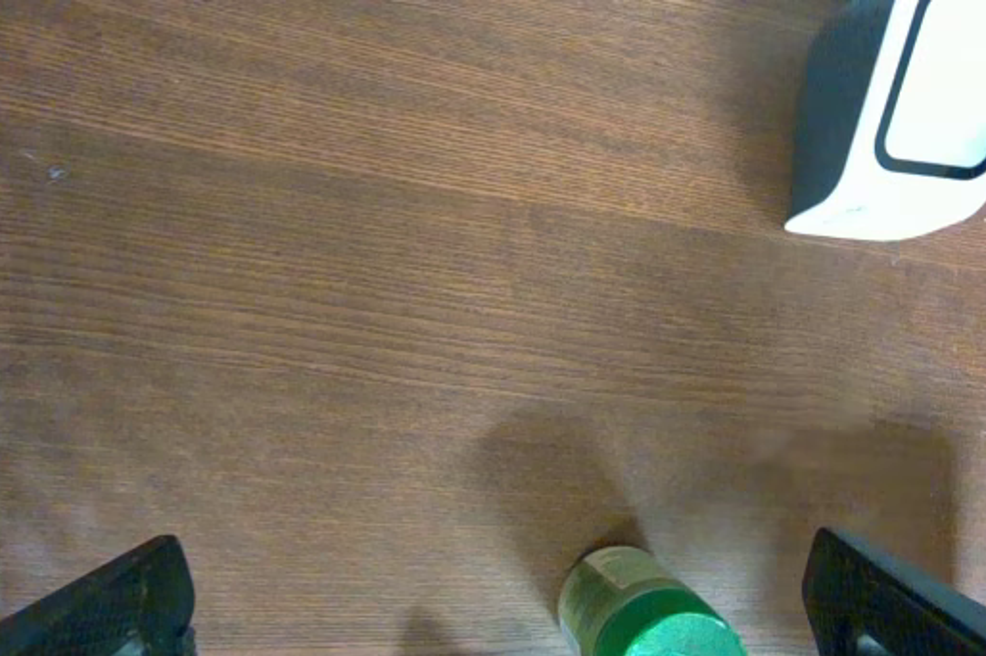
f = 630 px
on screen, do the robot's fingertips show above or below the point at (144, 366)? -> Below.
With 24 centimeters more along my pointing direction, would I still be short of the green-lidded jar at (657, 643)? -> No.
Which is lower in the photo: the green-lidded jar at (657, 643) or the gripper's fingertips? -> The green-lidded jar at (657, 643).
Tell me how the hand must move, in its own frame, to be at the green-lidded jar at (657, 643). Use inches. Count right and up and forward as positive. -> 2.7, -6.4, 4.6
